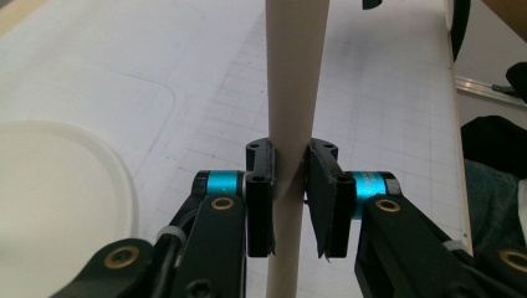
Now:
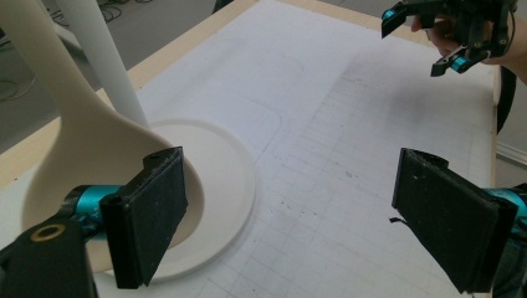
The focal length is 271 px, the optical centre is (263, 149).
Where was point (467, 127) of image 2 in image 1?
[422, 65]
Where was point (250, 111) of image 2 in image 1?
[128, 92]
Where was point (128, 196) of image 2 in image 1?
on the gripper
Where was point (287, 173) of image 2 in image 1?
[186, 179]
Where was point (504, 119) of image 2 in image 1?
[458, 48]
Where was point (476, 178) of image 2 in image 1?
[439, 132]
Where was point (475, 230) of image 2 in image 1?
on the gripper
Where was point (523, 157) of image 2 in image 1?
[468, 83]
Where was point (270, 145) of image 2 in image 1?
[159, 141]
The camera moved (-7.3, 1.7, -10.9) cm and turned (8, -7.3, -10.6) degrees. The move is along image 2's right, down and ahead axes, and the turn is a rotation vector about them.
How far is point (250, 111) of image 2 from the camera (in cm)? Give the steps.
In image 1: (128, 92)
Lens distortion: small
With the camera's turn undone = (128, 92) rotated by (-8, 7.3, 10.6) degrees = (179, 113)
Disparity in x = 179 − 250 = -71 px
Pixels from centre = 179 − 263 = -84 px
Depth = (focal length × move right − pixels from centre × move ahead) ÷ disparity = (271 × (-7.3) − (-84) × (-10.9)) ÷ (-71) = (-1978.3 − 915.6) ÷ (-71) = -2893.9 ÷ (-71) = 40.8 cm
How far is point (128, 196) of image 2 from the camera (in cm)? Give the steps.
In image 1: it moves with the camera, so can't triangulate
Depth by eye ≈ 6.5 cm
